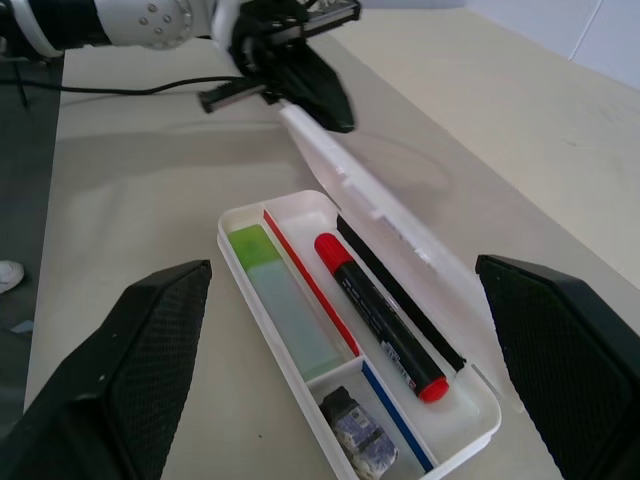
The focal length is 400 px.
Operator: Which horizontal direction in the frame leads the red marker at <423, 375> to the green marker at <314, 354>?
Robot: Left.
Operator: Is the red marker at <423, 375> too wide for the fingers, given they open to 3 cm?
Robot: No.
